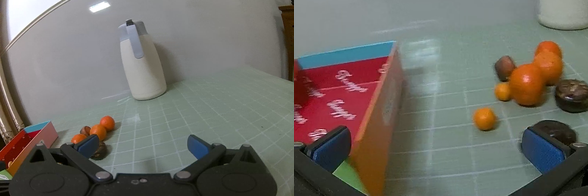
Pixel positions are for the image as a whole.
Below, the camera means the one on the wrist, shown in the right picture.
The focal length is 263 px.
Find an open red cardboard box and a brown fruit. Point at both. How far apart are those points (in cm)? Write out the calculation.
Open red cardboard box: at (326, 100), depth: about 34.5 cm
Brown fruit: at (505, 66), depth: about 31.0 cm
Difference across the image: about 24.3 cm
Depth difference = 34.5 - 31.0 = 3.5 cm
Total distance = sqrt(difference across the image^2 + depth difference^2) = sqrt(24.3^2 + 3.5^2) = 24.6 cm
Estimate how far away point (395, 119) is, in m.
0.28
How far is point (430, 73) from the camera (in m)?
0.39
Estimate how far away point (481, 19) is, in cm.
58.7
